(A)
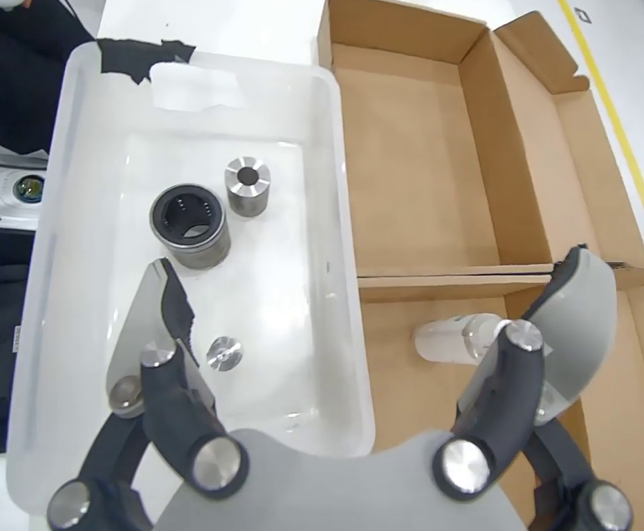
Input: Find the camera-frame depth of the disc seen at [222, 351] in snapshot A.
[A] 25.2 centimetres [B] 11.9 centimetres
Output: [A]
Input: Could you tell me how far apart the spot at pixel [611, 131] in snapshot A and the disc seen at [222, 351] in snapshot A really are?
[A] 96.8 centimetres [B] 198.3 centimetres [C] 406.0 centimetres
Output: [B]
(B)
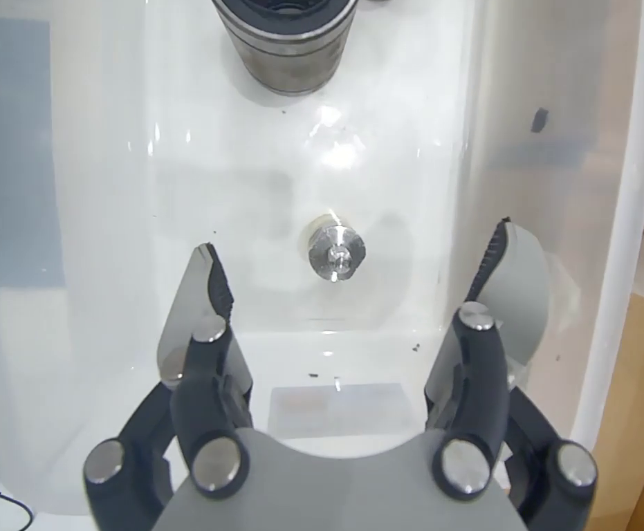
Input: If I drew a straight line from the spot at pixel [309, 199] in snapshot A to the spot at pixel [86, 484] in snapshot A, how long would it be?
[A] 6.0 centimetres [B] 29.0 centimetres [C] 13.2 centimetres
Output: [B]
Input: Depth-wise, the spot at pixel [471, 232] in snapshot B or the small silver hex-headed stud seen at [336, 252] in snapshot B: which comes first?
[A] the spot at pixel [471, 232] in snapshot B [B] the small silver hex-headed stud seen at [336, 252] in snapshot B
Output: [B]
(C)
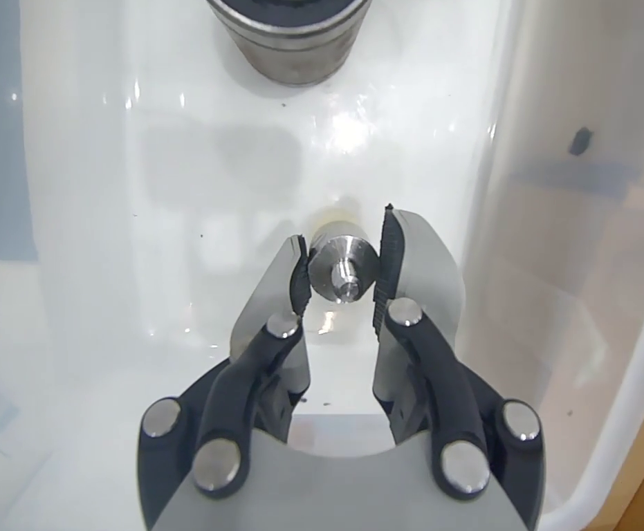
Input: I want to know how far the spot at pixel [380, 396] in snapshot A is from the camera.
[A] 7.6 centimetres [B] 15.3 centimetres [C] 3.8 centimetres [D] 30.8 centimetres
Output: [D]
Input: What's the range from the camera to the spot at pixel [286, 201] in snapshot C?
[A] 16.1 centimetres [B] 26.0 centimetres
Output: [A]
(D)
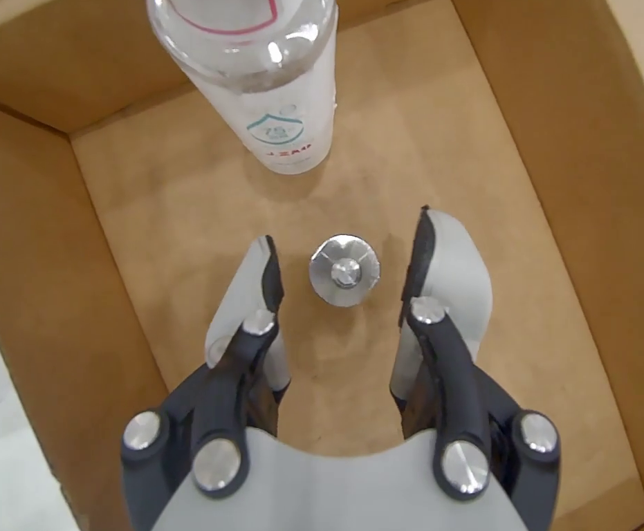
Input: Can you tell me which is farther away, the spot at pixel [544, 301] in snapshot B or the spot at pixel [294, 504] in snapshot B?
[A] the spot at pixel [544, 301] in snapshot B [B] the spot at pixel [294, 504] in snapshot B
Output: [A]
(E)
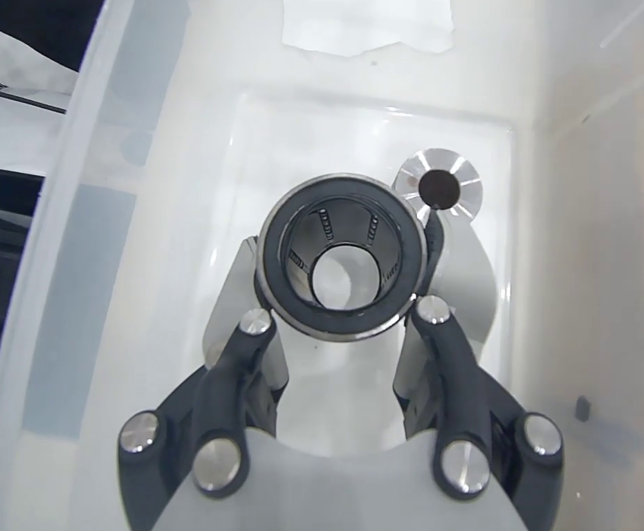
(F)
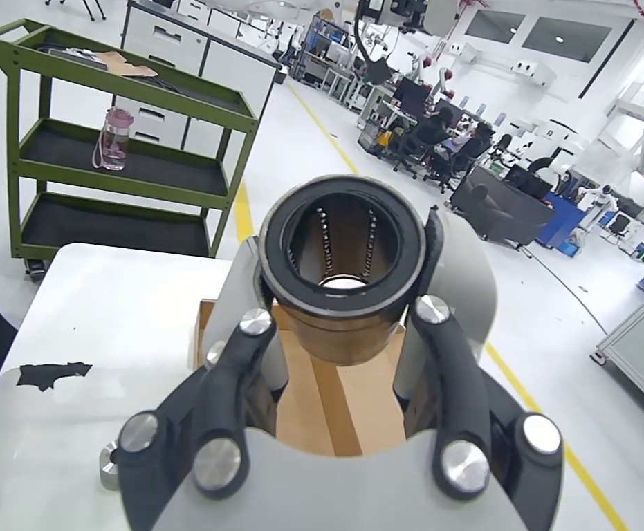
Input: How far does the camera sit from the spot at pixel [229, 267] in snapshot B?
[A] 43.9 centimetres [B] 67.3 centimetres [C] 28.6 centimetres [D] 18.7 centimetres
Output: [D]
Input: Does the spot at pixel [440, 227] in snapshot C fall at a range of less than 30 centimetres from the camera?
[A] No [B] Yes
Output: [B]
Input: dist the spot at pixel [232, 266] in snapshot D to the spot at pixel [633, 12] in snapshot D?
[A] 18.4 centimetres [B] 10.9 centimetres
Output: [A]
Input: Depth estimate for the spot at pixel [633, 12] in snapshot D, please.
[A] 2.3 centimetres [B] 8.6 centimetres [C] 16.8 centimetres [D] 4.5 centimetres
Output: [B]
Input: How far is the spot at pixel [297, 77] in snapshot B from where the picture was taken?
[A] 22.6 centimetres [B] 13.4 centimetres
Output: [B]
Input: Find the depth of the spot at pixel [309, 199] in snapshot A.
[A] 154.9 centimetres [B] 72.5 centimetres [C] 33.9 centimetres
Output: [C]
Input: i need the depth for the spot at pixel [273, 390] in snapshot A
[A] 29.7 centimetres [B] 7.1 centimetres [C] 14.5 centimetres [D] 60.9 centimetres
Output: [A]
